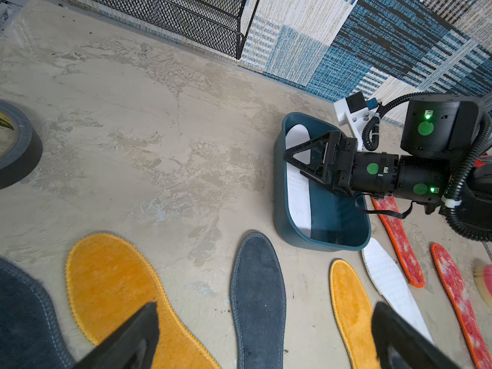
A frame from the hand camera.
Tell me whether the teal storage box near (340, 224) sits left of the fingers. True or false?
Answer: False
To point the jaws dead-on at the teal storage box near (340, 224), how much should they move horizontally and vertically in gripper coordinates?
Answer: It's 141 mm to the right and 157 mm down in the gripper's frame.
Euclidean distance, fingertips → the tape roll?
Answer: 328 mm in a straight line.
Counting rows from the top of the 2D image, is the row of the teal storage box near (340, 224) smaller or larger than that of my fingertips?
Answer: The row number is smaller for the teal storage box near (340, 224).
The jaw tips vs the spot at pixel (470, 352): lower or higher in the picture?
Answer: The jaw tips are higher in the picture.
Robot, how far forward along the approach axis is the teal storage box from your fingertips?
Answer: Looks like 280 mm.
